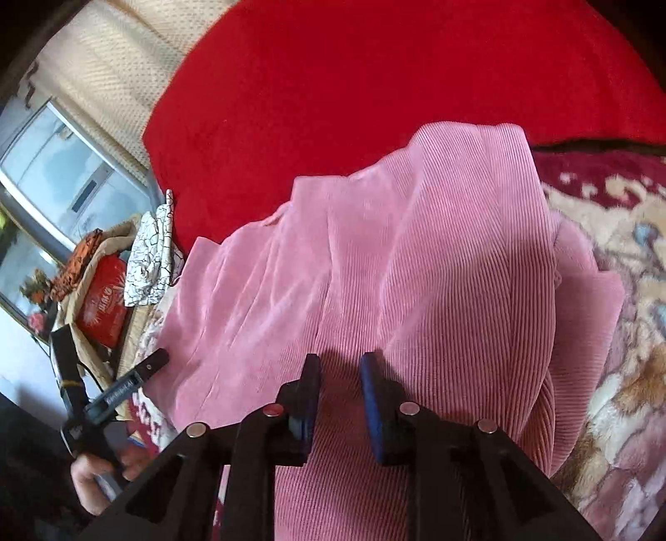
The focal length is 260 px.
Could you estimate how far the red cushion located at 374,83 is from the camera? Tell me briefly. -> It's about 246 millimeters away.
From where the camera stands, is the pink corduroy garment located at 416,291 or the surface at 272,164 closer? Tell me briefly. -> That's the pink corduroy garment located at 416,291.
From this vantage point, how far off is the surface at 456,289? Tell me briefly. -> 102 millimeters from the camera.
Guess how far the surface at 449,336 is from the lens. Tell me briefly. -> Approximately 97 millimeters.
